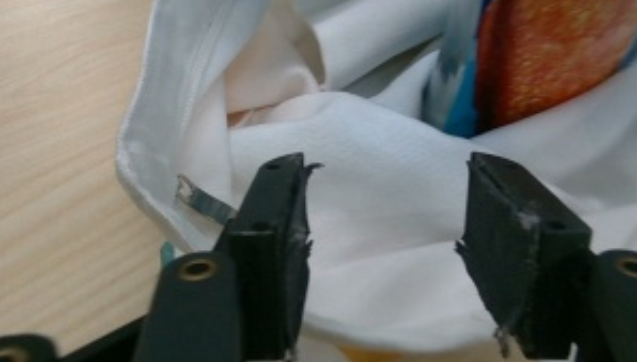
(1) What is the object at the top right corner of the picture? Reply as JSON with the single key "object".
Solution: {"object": "blue package with an orange-brown picture on it"}
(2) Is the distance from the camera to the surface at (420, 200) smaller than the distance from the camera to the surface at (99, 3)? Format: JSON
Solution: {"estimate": true}
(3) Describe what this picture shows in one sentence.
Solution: A black two-fingered gripper is held over a white fabric item, apparently an open bag, on a light wooden surface, with a blue package bearing an orange-brown food-like picture at the top right.
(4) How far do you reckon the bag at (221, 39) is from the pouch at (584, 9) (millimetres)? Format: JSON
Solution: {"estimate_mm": 121}
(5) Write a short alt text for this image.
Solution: Black gripper jaws reaching over white fabric on a pale wooden surface.
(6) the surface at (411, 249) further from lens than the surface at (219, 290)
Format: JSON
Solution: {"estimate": true}
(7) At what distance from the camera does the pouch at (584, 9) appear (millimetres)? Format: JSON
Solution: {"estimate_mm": 135}
